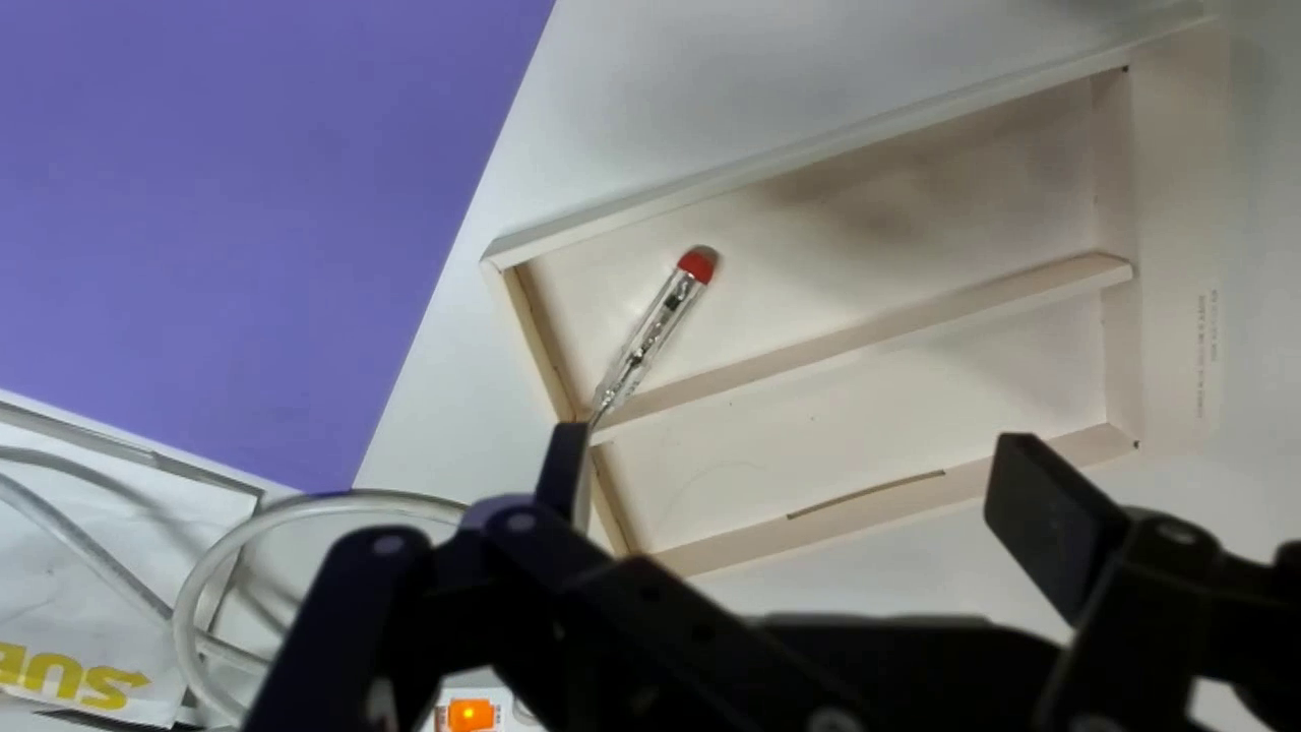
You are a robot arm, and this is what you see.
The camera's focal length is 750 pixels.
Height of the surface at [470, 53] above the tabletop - 0.0 cm
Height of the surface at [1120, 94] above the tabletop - 1.8 cm
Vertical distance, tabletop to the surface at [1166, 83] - 2.5 cm
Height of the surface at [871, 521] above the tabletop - 2.0 cm
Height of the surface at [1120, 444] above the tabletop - 2.0 cm
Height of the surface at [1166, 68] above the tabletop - 2.5 cm
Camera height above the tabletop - 30.6 cm
